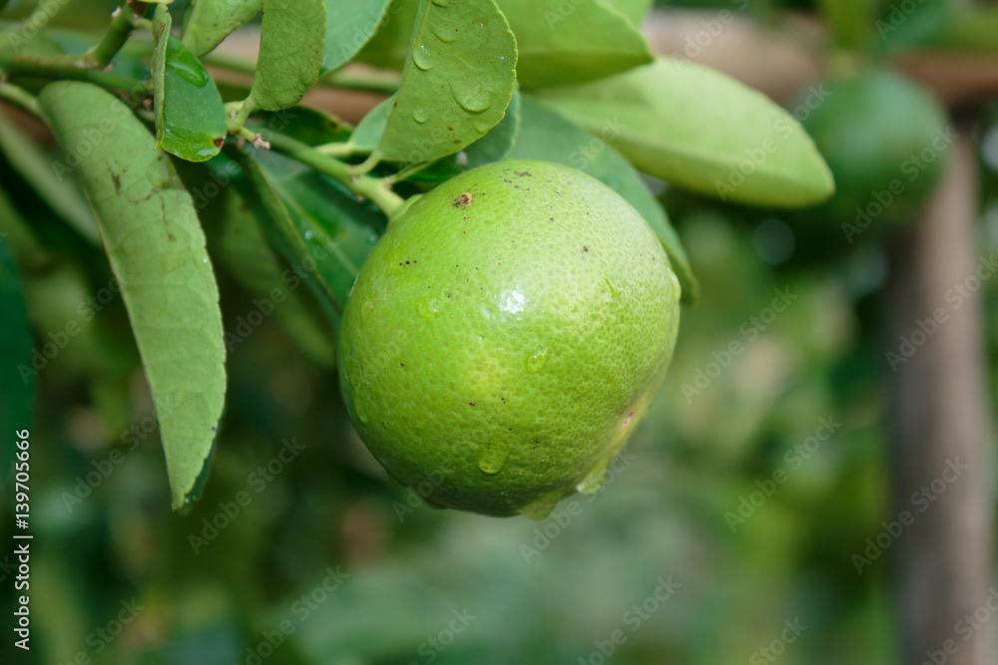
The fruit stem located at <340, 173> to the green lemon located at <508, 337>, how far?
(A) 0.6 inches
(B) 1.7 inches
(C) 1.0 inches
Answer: (B)
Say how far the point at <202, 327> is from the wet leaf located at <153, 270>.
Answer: 0.5 inches
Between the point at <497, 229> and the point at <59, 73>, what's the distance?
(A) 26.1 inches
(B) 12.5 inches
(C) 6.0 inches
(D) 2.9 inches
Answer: (D)
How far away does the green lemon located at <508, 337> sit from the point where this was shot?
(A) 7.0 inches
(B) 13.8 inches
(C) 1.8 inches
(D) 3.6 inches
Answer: (A)
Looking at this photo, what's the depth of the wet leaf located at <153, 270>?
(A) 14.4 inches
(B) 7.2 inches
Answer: (B)
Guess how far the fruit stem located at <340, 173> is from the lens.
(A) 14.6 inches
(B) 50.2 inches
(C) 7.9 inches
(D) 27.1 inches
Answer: (C)
